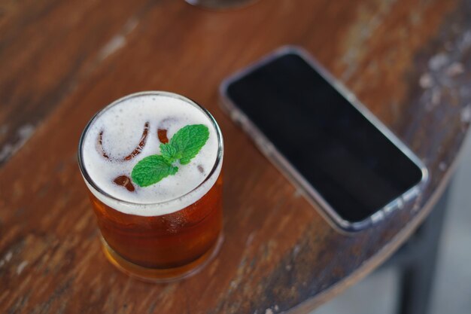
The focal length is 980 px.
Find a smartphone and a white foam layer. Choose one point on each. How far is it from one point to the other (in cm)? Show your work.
Smartphone: at (323, 139), depth: about 60.8 cm
White foam layer: at (129, 138), depth: about 52.4 cm
Offset across the image: about 11.2 cm
Depth offset = 60.8 - 52.4 = 8.4 cm
Straight-line distance = sqrt(offset across the image^2 + depth offset^2) = sqrt(11.2^2 + 8.4^2) = 14.0 cm
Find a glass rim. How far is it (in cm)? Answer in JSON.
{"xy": [138, 95], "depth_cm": 54.1}
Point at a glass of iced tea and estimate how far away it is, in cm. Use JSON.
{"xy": [155, 183], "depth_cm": 50.0}
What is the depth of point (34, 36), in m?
0.666
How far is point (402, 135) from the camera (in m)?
0.617
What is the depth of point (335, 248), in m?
0.569
